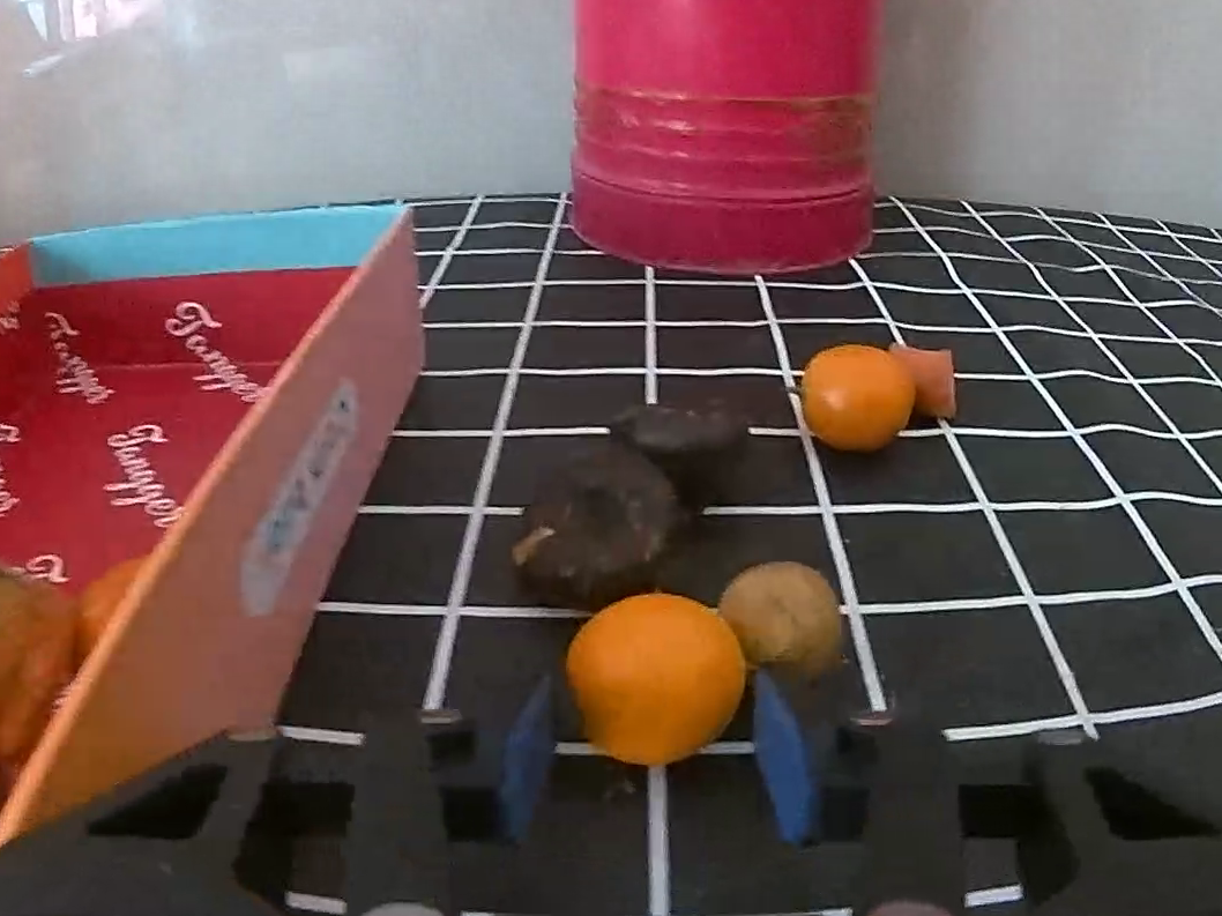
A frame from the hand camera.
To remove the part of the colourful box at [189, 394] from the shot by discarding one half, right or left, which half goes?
left

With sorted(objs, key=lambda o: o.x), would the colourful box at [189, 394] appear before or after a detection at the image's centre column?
before

